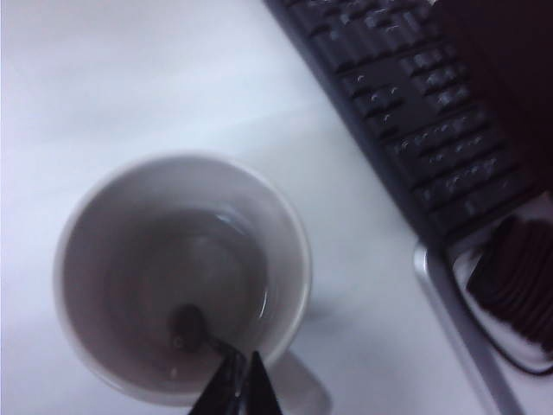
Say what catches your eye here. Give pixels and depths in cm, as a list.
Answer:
- spoon bowl [186, 323]: 20.3 cm
- cup [86, 215]: 13.9 cm

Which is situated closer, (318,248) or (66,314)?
(66,314)

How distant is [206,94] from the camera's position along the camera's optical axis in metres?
0.303

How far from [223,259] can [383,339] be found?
125 millimetres

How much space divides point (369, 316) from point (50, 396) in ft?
0.636

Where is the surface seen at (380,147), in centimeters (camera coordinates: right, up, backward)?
(7.2, 4.3, -28.4)

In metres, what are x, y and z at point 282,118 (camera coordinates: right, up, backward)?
(0.001, 0.069, -0.308)

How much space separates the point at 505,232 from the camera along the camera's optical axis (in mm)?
276

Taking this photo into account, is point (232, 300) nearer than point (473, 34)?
Yes

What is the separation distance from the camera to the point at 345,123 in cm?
30.8

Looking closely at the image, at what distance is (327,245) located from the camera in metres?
0.277

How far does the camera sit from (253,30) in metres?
0.334

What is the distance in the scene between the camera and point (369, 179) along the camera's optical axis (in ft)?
0.991

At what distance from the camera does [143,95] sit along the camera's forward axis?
0.293 meters

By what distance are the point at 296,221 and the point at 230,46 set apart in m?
0.230

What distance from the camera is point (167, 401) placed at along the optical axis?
12.0cm

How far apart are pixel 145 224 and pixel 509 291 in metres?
0.229
